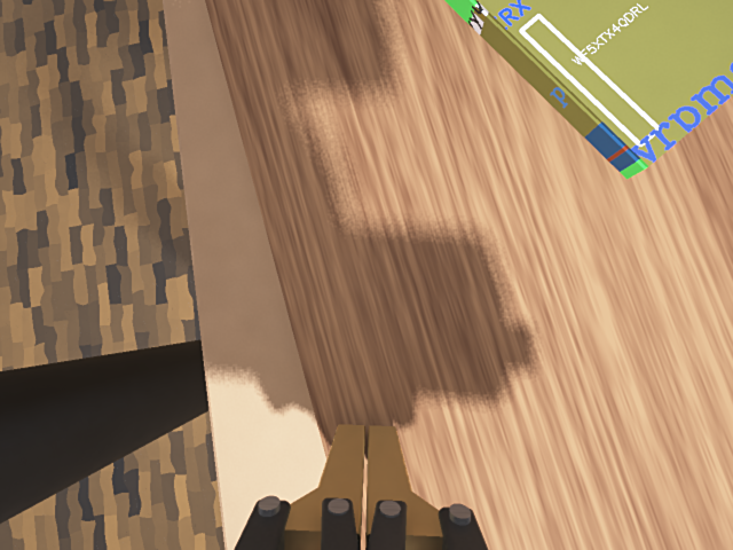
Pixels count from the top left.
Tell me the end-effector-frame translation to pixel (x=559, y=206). Right: 6.8 cm / up: 8.1 cm / forward: 1.2 cm.
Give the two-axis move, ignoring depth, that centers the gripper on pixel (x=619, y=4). Right: 8.5 cm / up: 14.9 cm.
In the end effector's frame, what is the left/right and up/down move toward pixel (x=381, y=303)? Right: 0.5 cm / up: 4.7 cm.
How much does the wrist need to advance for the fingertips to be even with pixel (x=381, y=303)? 1.1 cm.
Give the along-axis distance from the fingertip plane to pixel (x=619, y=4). 1.2 cm.
